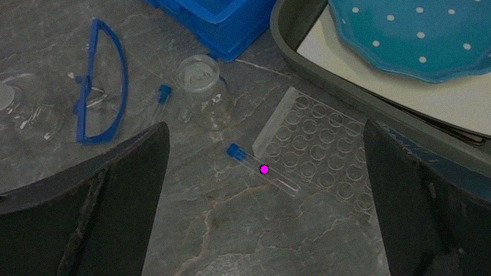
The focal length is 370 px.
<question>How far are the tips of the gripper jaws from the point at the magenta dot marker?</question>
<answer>Close to 0.230 m.</answer>
